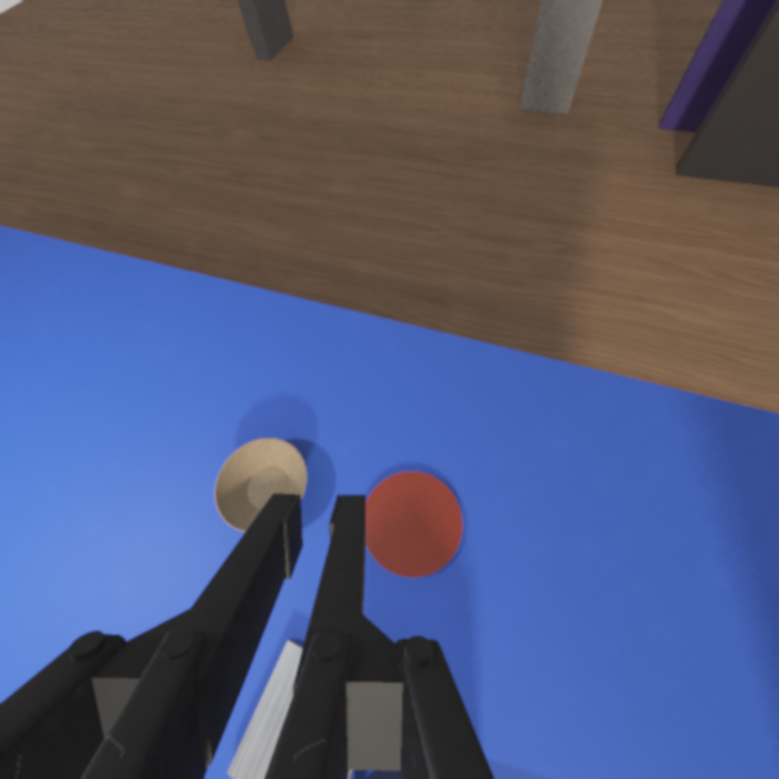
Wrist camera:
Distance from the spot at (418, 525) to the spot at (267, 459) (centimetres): 16.1 cm
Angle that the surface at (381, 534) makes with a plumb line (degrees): 90°
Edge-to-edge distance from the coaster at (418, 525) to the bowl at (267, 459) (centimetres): 5.7 cm
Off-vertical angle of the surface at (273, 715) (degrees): 90°
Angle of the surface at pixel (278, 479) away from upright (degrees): 89°
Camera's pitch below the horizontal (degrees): 63°
